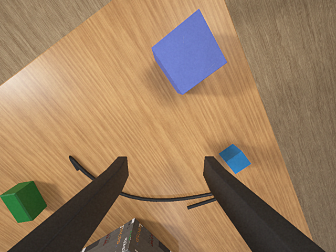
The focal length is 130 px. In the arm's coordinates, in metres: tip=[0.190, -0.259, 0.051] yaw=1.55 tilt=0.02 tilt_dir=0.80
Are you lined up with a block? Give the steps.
Block: at (24, 202)
Going straight down, the gripper lands at: (165, 139)
Error right in the image ~ -0.191 m
Error up in the image ~ -0.080 m
Image right, in the arm's axes = (cos(yaw), sin(yaw)) = (cos(1.55), sin(1.55)) = (0.021, 1.000)
Image up, in the arm's axes = (-sin(yaw), cos(yaw)) = (-1.000, 0.021)
Move = error right * image right + error up * image up = -0.191 * (0.021, 1.000) + (-0.080) * (-1.000, 0.021) = (0.076, -0.193) m
New position = tip + move = (0.190, -0.259) + (0.076, -0.193) = (0.266, -0.452) m
Distance to move = sqrt(0.076**2 + (-0.193)**2) = 0.207 m
Lined up (within 0.02 m)? 0.207 >= 0.02, so no
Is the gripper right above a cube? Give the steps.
Cube: at (234, 158)
Going straight down, the gripper lands at: (165, 139)
Error right in the image ~ 0.087 m
Error up in the image ~ -0.018 m
Image right, in the arm's axes = (cos(yaw), sin(yaw)) = (cos(1.55), sin(1.55)) = (0.021, 1.000)
Image up, in the arm's axes = (-sin(yaw), cos(yaw)) = (-1.000, 0.021)
Move = error right * image right + error up * image up = 0.087 * (0.021, 1.000) + (-0.018) * (-1.000, 0.021) = (0.020, 0.087) m
New position = tip + move = (0.190, -0.259) + (0.020, 0.087) = (0.210, -0.172) m
Distance to move = sqrt(0.020**2 + 0.087**2) = 0.089 m
Lined up (within 0.02 m)? 0.089 >= 0.02, so no
